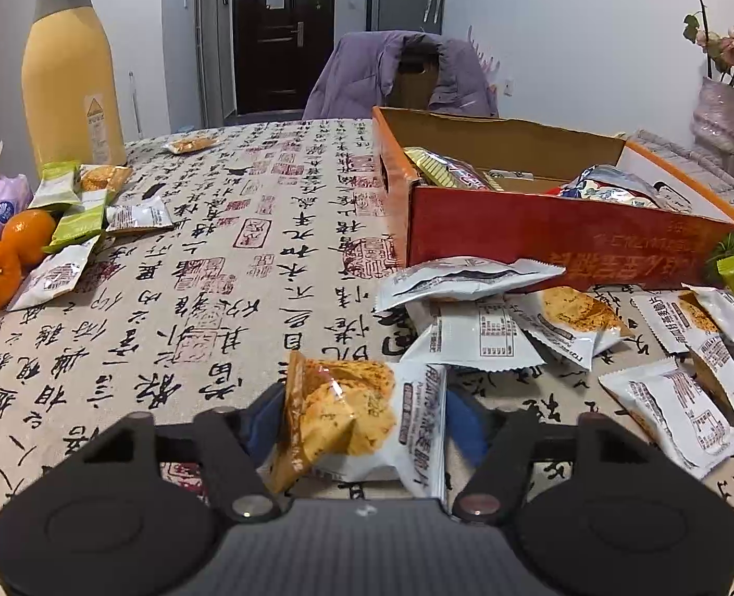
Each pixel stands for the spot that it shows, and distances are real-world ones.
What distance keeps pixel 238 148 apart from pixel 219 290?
1.112 feet

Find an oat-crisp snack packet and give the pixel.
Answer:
[366,419]

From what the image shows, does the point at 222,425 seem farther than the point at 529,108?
No

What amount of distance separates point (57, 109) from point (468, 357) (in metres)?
0.527

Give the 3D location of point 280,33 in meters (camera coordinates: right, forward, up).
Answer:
(-1.014, 3.717, 3.099)

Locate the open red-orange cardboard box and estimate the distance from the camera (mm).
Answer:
(554, 231), 207 mm

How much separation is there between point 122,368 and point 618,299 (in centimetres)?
32.0

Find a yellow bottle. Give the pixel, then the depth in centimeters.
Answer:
(72, 75), 31.5 centimeters

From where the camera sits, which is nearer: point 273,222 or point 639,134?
point 273,222

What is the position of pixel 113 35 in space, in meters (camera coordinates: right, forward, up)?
(-1.704, 1.744, 1.764)

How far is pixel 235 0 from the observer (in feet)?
10.994

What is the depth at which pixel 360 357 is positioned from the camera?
0.194 metres

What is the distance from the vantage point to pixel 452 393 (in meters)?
0.131

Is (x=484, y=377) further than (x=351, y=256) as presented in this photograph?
No

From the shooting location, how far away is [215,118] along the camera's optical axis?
344.9 cm

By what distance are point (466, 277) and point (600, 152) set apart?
378mm

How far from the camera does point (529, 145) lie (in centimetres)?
39.8

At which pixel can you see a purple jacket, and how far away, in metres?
(369, 73), 1.047 metres

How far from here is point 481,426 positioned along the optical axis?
0.104m

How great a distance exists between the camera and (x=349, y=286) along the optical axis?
241 mm

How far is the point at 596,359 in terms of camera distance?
0.193 m
